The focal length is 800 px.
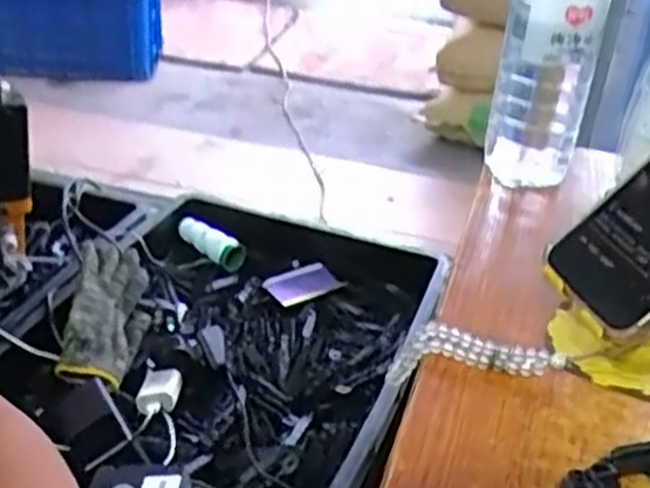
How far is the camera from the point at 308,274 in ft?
3.61

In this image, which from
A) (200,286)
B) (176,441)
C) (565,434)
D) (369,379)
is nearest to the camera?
(565,434)

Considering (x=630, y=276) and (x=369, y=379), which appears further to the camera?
(x=369, y=379)

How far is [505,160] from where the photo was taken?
0.64 metres

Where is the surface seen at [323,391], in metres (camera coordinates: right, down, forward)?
(-0.001, 0.167, 0.912)

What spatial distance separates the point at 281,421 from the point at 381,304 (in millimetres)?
249

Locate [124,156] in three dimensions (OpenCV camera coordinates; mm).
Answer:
(-484, -212, 1941)

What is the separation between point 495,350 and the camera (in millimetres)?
442

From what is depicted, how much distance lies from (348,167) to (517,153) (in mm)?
1358

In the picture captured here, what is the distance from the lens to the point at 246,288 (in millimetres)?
1083

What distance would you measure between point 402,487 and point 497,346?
11.1cm

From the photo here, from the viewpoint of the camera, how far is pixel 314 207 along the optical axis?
6.100ft

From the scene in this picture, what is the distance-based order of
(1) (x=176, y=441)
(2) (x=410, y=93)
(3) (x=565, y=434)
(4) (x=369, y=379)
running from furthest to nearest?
1. (2) (x=410, y=93)
2. (4) (x=369, y=379)
3. (1) (x=176, y=441)
4. (3) (x=565, y=434)

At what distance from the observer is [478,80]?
211.9 cm

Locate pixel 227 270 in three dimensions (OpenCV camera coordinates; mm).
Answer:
(-135, 37, 1115)

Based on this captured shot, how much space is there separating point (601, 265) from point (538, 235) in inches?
6.07

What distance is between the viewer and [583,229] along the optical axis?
0.46 meters

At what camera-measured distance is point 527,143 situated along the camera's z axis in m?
0.60

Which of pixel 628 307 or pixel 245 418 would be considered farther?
pixel 245 418

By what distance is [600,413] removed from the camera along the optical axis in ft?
1.36

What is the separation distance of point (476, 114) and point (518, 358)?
178.9cm

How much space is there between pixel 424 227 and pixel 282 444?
924 mm

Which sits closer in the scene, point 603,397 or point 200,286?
point 603,397
